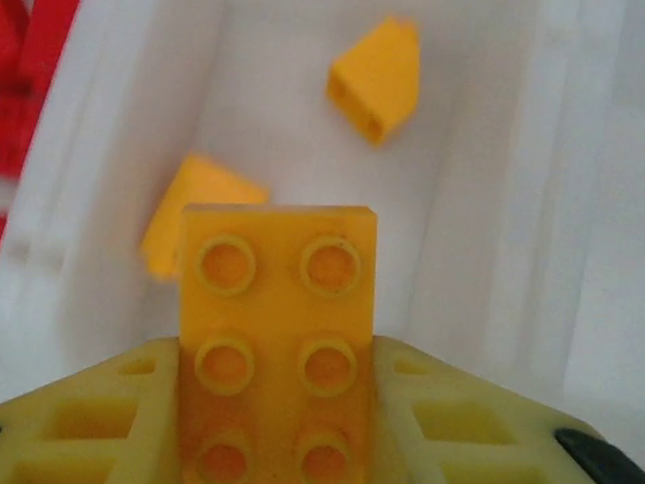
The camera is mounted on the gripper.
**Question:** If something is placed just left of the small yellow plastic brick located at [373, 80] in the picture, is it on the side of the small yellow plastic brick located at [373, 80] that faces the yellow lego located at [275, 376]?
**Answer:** yes

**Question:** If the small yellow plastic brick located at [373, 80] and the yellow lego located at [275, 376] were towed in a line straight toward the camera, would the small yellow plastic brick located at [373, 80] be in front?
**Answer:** no

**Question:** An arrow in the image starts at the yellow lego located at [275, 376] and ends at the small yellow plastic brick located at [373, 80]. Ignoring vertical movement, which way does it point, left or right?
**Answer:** right

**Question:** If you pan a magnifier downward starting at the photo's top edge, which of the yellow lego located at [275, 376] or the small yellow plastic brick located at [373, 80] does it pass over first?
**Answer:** the small yellow plastic brick

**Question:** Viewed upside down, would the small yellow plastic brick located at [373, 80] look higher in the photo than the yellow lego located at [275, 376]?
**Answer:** no

